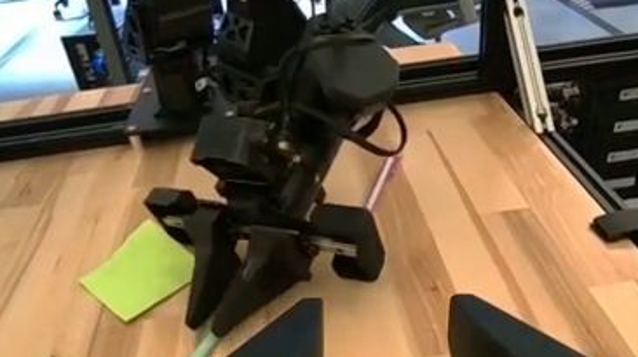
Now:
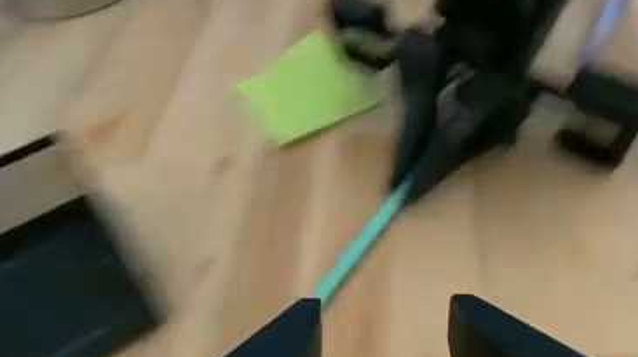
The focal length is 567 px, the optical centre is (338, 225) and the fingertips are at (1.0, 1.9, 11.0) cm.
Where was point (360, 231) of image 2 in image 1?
out of view
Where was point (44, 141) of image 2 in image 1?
out of view
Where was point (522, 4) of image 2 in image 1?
[265, 174]
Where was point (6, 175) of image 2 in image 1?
out of view
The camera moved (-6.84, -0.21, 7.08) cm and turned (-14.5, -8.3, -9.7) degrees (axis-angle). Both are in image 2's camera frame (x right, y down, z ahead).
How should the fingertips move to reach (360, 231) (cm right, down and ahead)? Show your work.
In image 1: out of view, so can't triangulate
Depth by eye ≈ 29.7 cm
Right of the camera = (x - centre x) × depth / focal length = (360 - 338) × 29.7 / 567 = 1.2 cm
Down from the camera = (y - centre y) × depth / focal length = (231 - 225) × 29.7 / 567 = 0.3 cm
From the fingertips = (right, down, depth) - fingertips = (1.2, 0.3, 29.7) - (1.0, 1.9, 11.0) = (0.2, -1.6, 18.7) cm
Between the fingers? no
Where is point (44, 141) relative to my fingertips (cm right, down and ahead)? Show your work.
In image 1: out of view, so can't triangulate
Depth by eye ≈ 28.5 cm
Right of the camera = (x - centre x) × depth / focal length = (44 - 338) × 28.5 / 567 = -14.8 cm
Down from the camera = (y - centre y) × depth / focal length = (141 - 225) × 28.5 / 567 = -4.2 cm
From the fingertips = (right, down, depth) - fingertips = (-14.8, -4.2, 28.5) - (1.0, 1.9, 11.0) = (-15.8, -6.1, 17.5) cm
Between the fingers? no
